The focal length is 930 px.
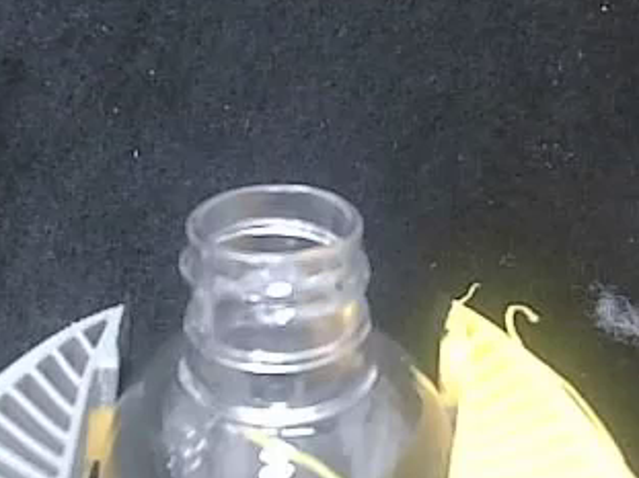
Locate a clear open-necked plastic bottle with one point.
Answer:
(276, 405)

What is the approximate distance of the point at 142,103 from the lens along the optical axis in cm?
17.1

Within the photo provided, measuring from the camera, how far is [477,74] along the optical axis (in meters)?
0.175

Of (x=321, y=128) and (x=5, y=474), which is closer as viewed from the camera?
(x=5, y=474)

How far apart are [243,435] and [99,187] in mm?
78

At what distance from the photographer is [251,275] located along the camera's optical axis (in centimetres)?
10.8

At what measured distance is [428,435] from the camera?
0.114 metres

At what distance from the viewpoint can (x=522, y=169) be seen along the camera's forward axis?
0.177 m

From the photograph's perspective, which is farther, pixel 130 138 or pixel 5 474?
pixel 130 138

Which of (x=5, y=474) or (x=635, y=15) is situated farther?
(x=635, y=15)

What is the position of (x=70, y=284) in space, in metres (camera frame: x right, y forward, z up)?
(-0.047, 0.173, -0.008)

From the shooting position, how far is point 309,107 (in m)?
0.173

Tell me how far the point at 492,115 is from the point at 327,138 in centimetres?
3.1

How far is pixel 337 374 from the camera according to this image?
0.361 ft

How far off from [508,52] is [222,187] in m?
0.059

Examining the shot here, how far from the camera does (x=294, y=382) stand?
0.357ft

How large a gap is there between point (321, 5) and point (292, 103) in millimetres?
19

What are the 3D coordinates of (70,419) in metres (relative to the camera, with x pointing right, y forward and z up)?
(-0.028, 0.106, -0.021)
